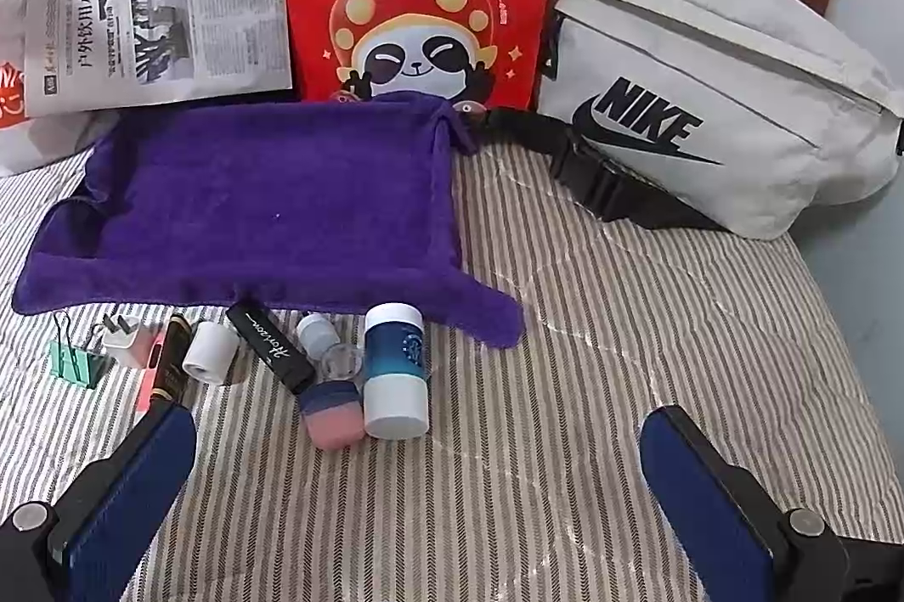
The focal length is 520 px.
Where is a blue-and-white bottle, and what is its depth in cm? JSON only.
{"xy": [398, 369], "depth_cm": 28.4}
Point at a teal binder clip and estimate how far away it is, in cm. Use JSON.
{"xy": [75, 359], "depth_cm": 30.0}
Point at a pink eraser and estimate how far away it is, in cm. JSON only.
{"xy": [334, 416], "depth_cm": 28.1}
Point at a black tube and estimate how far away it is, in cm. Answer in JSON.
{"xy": [273, 346], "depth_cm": 31.8}
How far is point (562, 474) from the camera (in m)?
0.271
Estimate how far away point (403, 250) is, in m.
0.383
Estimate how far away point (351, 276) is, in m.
0.326
